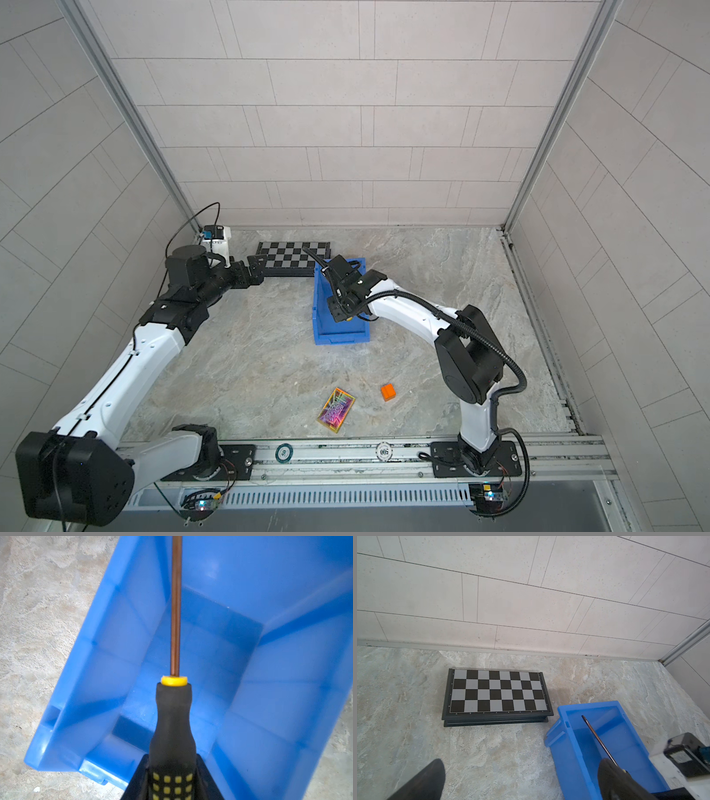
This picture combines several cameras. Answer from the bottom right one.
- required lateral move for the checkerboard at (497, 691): left
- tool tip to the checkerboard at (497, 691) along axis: 0.256 meters
